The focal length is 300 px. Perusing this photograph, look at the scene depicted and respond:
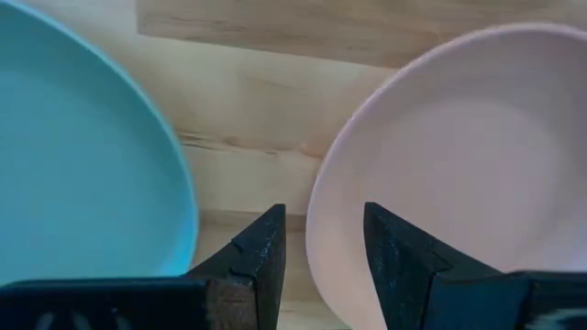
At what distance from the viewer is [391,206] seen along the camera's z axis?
0.19 m

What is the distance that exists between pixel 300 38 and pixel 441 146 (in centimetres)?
10.3

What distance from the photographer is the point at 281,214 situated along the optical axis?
9.3 cm

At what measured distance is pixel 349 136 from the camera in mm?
153

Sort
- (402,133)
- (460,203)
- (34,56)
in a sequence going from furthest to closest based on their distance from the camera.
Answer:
(460,203), (402,133), (34,56)

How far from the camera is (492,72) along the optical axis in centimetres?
15.9

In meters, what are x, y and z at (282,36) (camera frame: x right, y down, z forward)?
(-0.008, -0.062, 0.142)

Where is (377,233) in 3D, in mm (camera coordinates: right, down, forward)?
(24, 21, 89)

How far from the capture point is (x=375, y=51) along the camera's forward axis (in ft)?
0.49

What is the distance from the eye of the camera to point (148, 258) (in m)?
0.17

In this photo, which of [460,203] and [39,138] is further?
[460,203]

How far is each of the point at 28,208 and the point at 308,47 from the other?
16.8cm

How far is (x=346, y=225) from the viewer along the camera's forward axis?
187 mm

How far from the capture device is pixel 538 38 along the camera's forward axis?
0.14 metres

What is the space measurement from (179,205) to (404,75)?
13.3cm

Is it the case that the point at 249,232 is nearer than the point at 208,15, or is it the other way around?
the point at 249,232

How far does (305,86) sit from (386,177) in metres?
0.07
